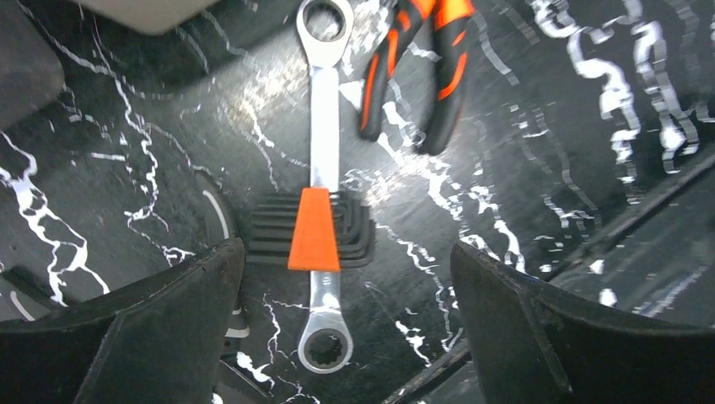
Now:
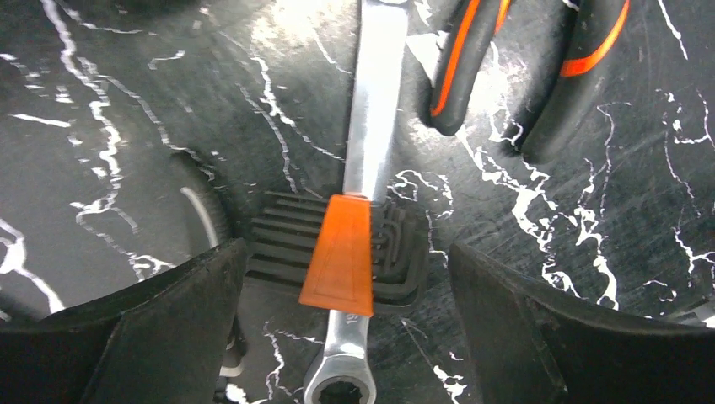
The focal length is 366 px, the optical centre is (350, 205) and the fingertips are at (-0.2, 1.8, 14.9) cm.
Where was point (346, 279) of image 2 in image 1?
[319, 244]
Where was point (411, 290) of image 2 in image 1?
[364, 247]
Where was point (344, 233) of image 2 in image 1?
[314, 212]
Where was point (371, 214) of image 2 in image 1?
[330, 198]
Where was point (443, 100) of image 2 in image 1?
[365, 118]
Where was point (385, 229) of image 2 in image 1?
[341, 206]
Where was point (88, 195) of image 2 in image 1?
[137, 205]
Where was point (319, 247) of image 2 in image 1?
[298, 224]
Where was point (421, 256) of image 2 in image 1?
[367, 223]
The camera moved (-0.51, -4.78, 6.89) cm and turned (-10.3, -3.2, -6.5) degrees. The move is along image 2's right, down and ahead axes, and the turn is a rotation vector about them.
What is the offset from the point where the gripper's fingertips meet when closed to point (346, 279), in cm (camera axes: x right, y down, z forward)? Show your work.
Match in image 1: (319, 244)
Lens distortion: small
With the camera's turn undone = (319, 244) rotated by (10.3, 3.2, 6.5) degrees = (339, 176)
Shift in y = 176 - 279 = -103 px
Pixels from centre = 176 - 205 = -29 px
Depth = (focal length × move down - pixels from centre × move ahead) / shift = (366 × (-4.78) - (-29) × 6.89) / (-103) = (-1749.48 - (-199.81)) / (-103) = -1549.67 / (-103) = 15.0 cm
Right of the camera = (x - centre x) × depth / focal length = (346 - 350) × 15.0 / 366 = -0.2 cm
Down from the camera = (y - centre y) × depth / focal length = (279 - 205) × 15.0 / 366 = 3.0 cm
From the fingertips = (right, down, depth) - fingertips = (-0.2, 3.0, 15.0) - (-0.2, 1.8, 14.9) = (0.0, 1.2, 0.1) cm
Between the fingers? yes
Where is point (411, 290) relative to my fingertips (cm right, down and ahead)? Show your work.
Match in image 1: (364, 247)
Lens distortion: small
With the camera's turn undone = (364, 247) rotated by (10.3, 3.2, 6.5) degrees = (383, 184)
Shift in y = 184 - 290 = -106 px
Pixels from centre = 184 - 205 = -21 px
Depth = (focal length × move down - pixels from centre × move ahead) / shift = (366 × (-4.78) - (-21) × 6.89) / (-106) = (-1749.48 - (-144.69)) / (-106) = -1604.79 / (-106) = 15.1 cm
Right of the camera = (x - centre x) × depth / focal length = (411 - 350) × 15.1 / 366 = 2.5 cm
Down from the camera = (y - centre y) × depth / focal length = (290 - 205) × 15.1 / 366 = 3.5 cm
From the fingertips = (right, down, depth) - fingertips = (2.5, 3.5, 15.1) - (-0.2, 1.8, 14.9) = (2.7, 1.7, 0.2) cm
Between the fingers? maybe
